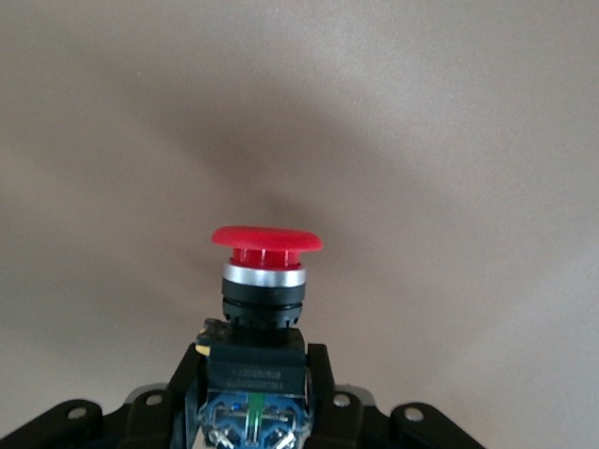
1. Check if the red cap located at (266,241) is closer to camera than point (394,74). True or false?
True.
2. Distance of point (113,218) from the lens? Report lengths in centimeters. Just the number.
26.3
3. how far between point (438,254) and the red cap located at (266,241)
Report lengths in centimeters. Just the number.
16.3
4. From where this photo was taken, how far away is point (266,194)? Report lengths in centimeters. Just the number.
25.6
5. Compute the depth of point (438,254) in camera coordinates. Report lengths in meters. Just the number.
0.265
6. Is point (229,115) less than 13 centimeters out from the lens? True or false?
False.
